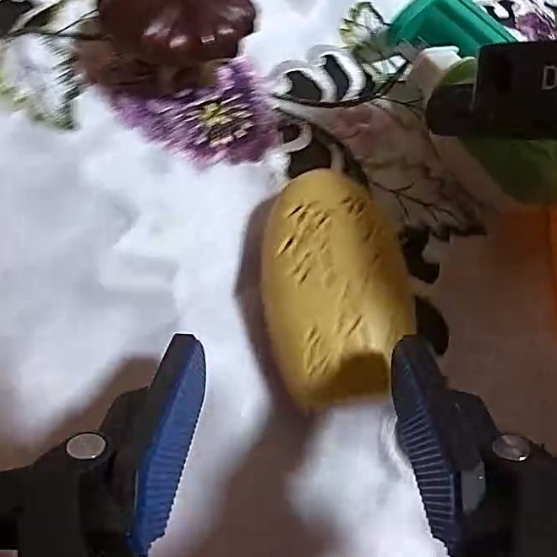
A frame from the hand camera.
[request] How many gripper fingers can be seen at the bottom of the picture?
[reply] Two.
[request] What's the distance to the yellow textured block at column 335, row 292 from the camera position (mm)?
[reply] Around 142 mm
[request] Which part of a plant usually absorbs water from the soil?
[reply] The roots usually absorb water from the soil.
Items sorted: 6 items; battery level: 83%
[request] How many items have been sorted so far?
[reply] So far, 6 items have been sorted.
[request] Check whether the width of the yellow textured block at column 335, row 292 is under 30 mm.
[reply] No
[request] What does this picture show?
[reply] A gripper with two blue-padded fingers reaches toward a yellow, textured object on a white cloth with a floral pattern, with other colourful objects near the top.
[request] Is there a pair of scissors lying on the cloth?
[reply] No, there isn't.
